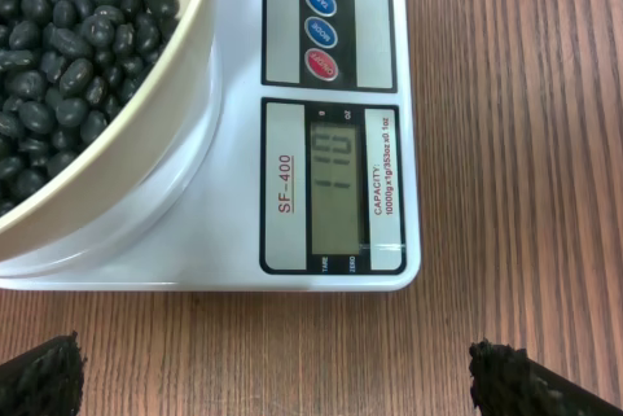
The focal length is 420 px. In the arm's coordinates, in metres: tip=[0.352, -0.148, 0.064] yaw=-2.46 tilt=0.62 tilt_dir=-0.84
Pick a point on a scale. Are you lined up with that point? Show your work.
Scale: at (273, 206)
Going straight down, the gripper lands at: (290, 326)
Gap right in the picture ≈ -0.005 m
Gap up in the picture ≈ 0.046 m
Picture right, in the arm's axes = (cos(yaw), sin(yaw)) = (cos(-2.46), sin(-2.46)) = (-0.777, -0.630)
Picture up, in the arm's axes = (-sin(yaw), cos(yaw)) = (0.630, -0.777)
Move = gap right × picture right + gap up × picture up = -0.005 × (-0.777, -0.630) + 0.046 × (0.630, -0.777) = (0.033, -0.033) m
Goal = tip + move = (0.352, -0.148) + (0.033, -0.033) = (0.385, -0.181) m
Length of the move = √(0.033² + (-0.033)²) = 0.047 m
Lined up (within 0.02 m)? 0.047 ≥ 0.02, so no
